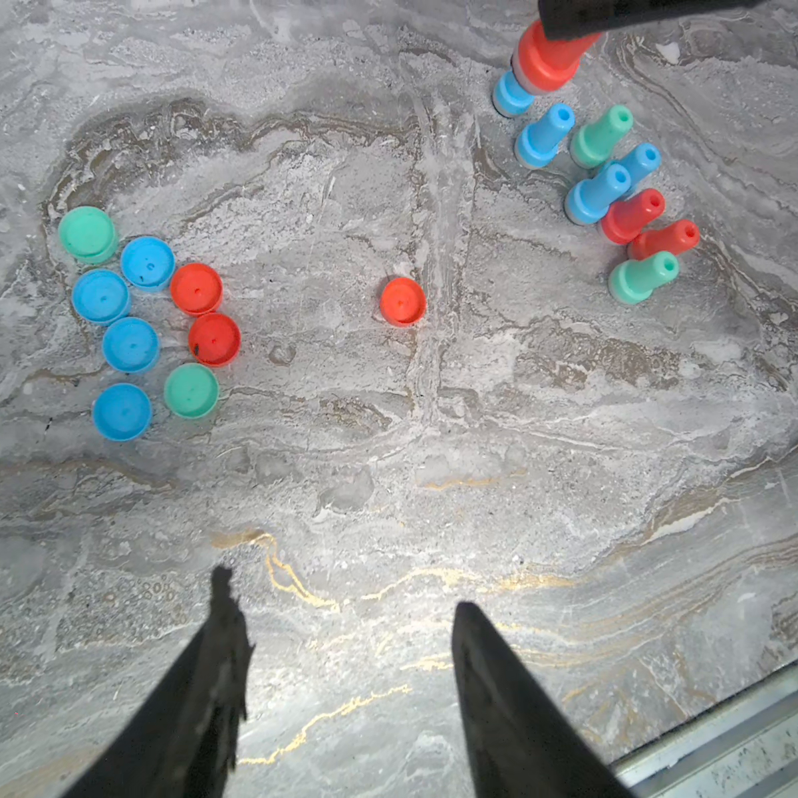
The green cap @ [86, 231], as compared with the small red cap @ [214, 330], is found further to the left in the image.
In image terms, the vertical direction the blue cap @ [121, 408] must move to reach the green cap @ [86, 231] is up.
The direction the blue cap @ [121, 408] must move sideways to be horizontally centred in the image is right.
